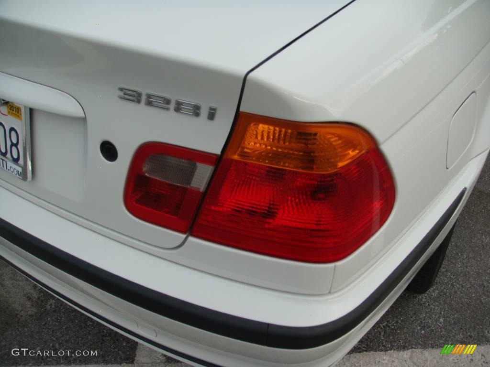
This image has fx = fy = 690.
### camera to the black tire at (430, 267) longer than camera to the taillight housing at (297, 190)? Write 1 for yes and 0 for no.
1

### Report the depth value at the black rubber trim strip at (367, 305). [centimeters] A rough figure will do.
Approx. 128 cm

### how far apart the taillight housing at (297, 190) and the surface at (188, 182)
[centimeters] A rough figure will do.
Approx. 19 cm

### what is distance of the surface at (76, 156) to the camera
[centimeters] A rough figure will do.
Approx. 133 cm

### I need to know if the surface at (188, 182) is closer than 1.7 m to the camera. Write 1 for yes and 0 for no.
1

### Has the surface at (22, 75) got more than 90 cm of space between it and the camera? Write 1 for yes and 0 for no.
1

